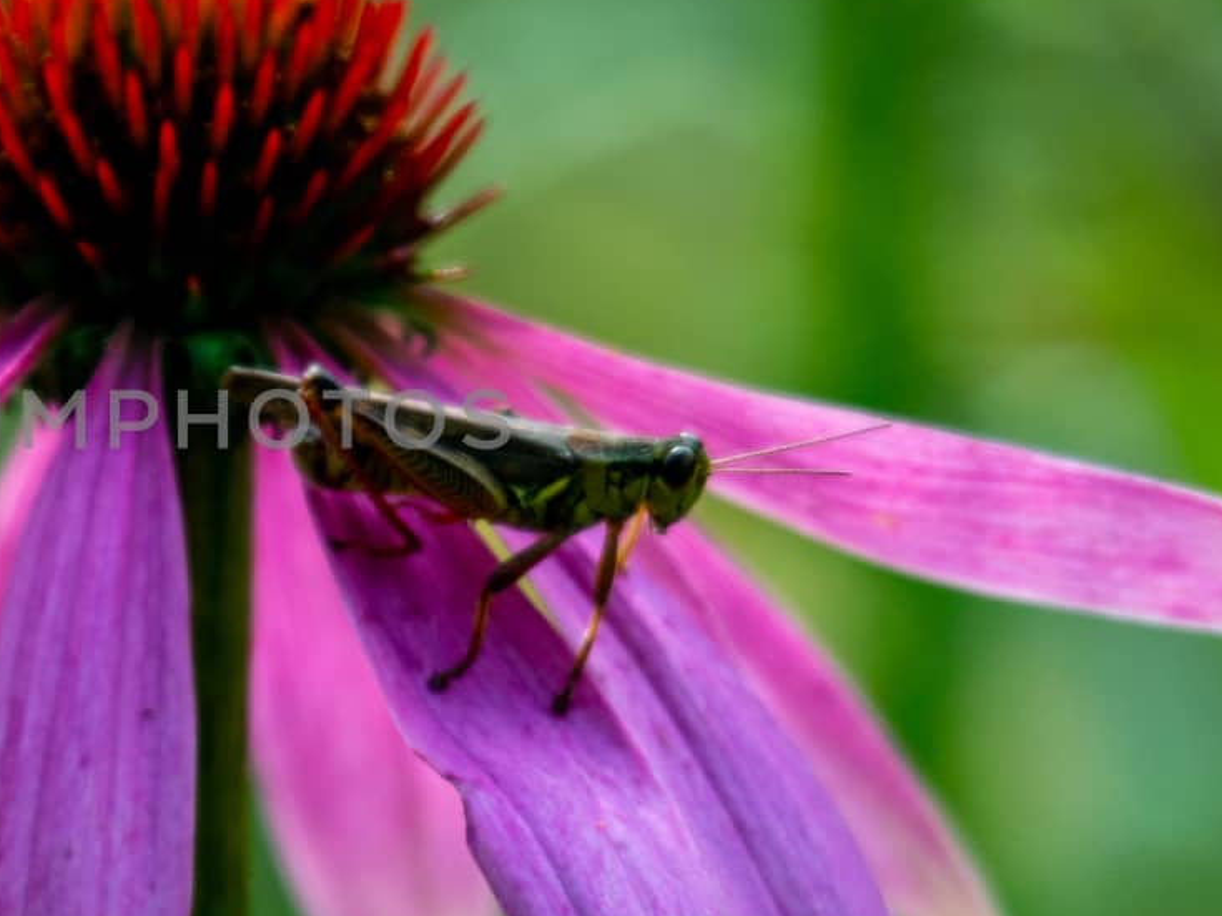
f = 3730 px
Find the distance between the grasshopper at (489, 477) and the spiky flower disc at (182, 127). Answer: 3.9 cm.
How big is the grasshopper along its longest side? Answer: 2.9 cm.
the grasshopper or the spiky flower disc at (182, 127) nearer to camera Answer: The grasshopper.
